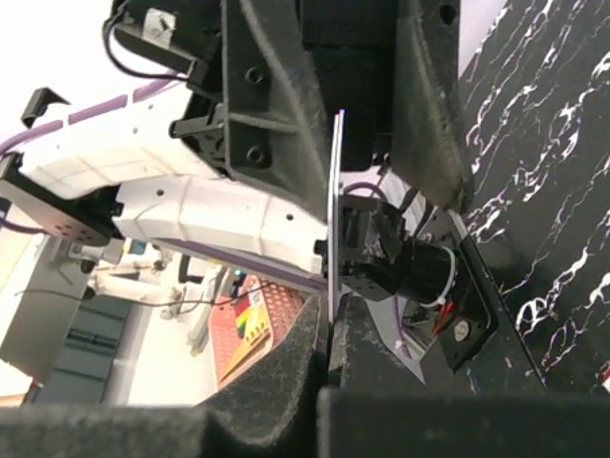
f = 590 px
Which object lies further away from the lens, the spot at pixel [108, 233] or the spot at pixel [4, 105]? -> spot at pixel [4, 105]
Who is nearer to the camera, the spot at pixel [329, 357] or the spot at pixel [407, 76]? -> spot at pixel [329, 357]
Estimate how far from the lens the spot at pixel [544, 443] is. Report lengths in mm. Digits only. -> 30
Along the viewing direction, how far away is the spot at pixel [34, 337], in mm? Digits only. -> 996
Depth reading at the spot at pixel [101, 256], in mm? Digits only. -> 1057
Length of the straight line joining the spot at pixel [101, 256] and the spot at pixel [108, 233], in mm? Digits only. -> 541
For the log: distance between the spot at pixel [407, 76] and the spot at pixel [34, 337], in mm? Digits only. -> 948
